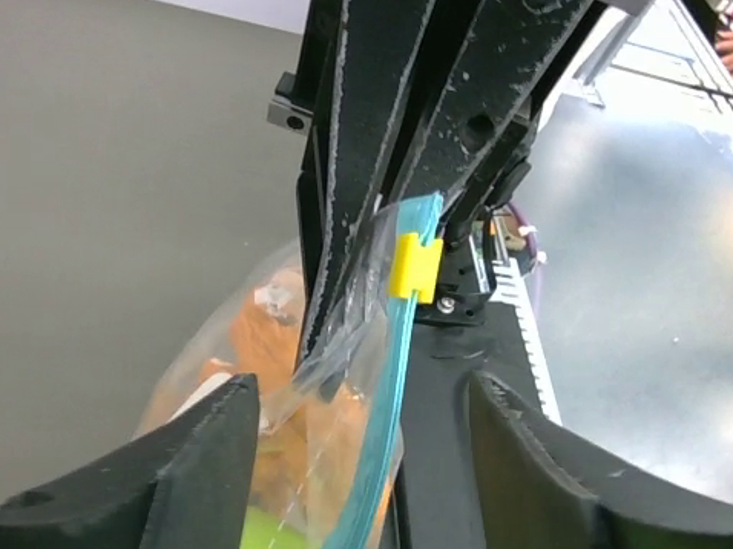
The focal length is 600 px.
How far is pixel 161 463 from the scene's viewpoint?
0.087 meters

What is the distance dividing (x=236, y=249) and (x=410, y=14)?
33.1 centimetres

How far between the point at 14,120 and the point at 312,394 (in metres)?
0.411

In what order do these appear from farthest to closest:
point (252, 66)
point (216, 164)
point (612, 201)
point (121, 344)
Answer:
point (612, 201) > point (252, 66) > point (216, 164) > point (121, 344)

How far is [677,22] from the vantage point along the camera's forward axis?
0.977 m

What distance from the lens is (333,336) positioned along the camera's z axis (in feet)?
0.521

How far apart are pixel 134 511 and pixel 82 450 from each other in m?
0.296

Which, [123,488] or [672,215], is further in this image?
[672,215]

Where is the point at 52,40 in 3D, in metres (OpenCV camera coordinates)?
(-0.270, -0.201, 0.520)

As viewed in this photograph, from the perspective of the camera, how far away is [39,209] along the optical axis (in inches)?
16.22

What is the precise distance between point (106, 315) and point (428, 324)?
0.225m

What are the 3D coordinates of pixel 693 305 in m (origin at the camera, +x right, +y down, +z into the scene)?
(0.307, 0.030, 0.562)

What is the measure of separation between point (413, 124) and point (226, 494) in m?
0.096

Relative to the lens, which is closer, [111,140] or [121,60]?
[111,140]

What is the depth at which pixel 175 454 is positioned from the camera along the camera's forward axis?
0.296 ft

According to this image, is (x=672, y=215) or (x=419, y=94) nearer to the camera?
(x=419, y=94)

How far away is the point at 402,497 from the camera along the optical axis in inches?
14.43

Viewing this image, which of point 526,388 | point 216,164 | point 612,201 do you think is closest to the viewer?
point 526,388

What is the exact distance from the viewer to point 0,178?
0.418m

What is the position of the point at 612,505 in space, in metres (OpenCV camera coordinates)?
(0.029, 0.027, 0.068)

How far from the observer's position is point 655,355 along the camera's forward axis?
0.507 m

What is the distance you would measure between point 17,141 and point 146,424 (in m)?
0.250

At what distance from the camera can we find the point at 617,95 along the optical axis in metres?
0.774
